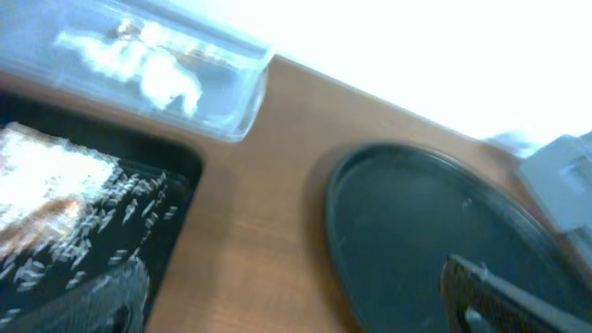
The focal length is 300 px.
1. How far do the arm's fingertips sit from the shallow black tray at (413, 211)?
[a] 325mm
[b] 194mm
[a]
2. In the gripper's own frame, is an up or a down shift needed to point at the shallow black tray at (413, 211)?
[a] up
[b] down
[b]
